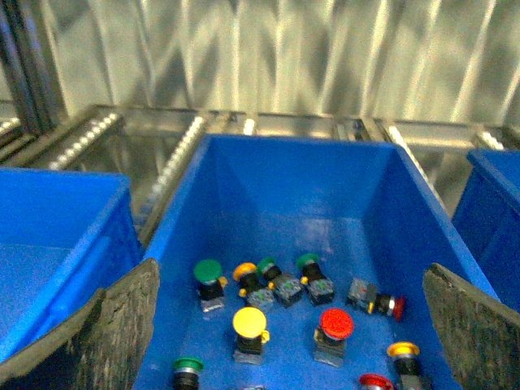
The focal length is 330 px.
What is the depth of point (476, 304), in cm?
8.1
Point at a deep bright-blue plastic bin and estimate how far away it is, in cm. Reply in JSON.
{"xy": [191, 204], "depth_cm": 46.5}
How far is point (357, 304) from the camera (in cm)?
48.3
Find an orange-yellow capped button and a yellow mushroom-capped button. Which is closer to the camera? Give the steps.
Orange-yellow capped button: at (244, 270), depth ≈ 51.8 cm
Yellow mushroom-capped button: at (249, 322), depth ≈ 40.3 cm
Comparison: 40.3 < 51.8
Closer: yellow mushroom-capped button
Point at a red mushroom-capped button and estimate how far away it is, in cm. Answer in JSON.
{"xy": [335, 324], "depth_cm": 40.3}
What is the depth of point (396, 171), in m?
0.573
